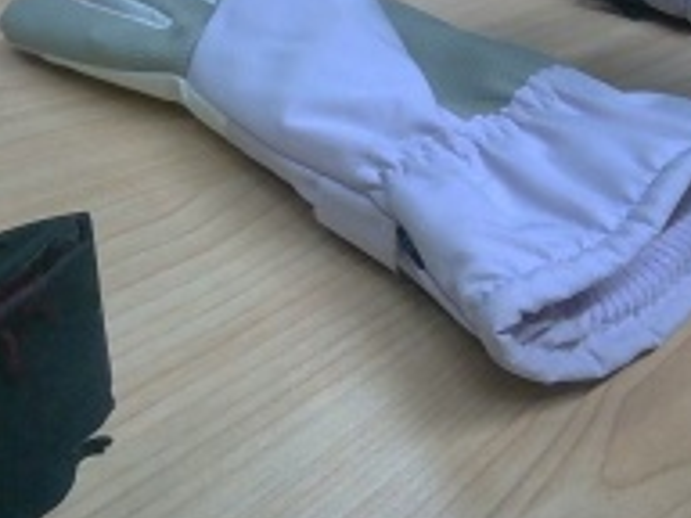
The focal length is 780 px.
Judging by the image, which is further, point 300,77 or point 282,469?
point 300,77

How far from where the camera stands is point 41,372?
0.252ft

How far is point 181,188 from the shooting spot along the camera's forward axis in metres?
0.223

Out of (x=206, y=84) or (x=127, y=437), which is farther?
(x=206, y=84)

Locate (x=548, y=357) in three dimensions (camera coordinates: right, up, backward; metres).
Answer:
(0.042, -0.020, -0.158)

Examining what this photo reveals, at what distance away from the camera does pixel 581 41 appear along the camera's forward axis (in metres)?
0.311

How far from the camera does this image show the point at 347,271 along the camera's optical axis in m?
0.197

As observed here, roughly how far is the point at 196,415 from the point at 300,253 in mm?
55

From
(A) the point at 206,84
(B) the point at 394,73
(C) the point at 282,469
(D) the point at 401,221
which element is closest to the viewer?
(C) the point at 282,469

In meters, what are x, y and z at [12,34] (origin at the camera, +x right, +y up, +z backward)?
(-0.112, 0.076, -0.270)

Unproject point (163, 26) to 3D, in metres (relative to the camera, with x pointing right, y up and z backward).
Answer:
(-0.057, 0.073, -0.248)

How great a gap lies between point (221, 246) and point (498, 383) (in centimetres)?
7.9

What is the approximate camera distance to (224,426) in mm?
160

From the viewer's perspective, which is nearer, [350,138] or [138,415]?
[138,415]

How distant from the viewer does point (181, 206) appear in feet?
0.708

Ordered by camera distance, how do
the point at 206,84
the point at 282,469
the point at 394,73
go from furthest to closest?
the point at 206,84
the point at 394,73
the point at 282,469

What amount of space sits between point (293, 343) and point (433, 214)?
0.043m

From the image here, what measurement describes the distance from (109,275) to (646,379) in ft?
0.417

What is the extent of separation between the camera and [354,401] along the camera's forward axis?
16.5cm

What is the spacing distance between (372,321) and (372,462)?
1.52 inches

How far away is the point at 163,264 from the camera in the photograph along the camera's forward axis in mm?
197

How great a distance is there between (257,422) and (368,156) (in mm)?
65

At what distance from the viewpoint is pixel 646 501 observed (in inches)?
5.76
